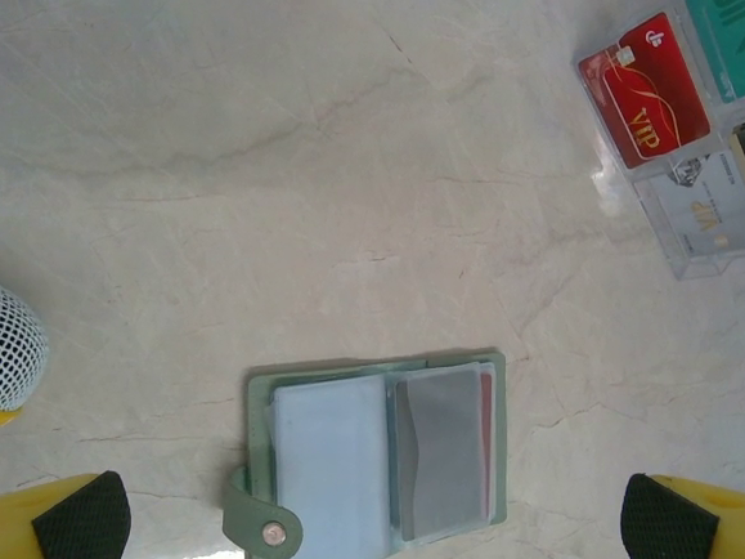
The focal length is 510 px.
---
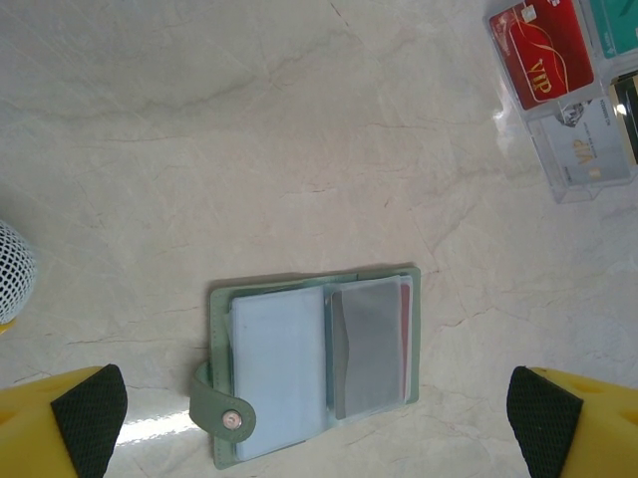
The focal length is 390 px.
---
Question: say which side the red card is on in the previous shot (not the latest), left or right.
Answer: right

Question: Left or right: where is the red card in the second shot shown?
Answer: right

